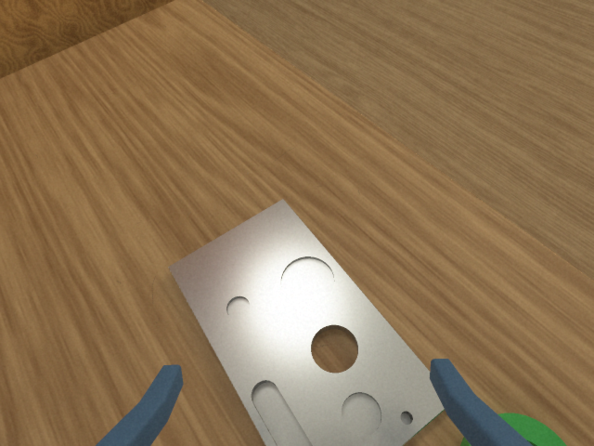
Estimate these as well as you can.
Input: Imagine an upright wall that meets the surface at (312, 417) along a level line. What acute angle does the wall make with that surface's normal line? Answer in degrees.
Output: 0 degrees
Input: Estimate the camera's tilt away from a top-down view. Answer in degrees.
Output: 33 degrees
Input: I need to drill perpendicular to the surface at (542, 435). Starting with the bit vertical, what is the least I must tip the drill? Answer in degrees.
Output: 0 degrees
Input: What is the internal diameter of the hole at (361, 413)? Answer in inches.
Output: 1 inch
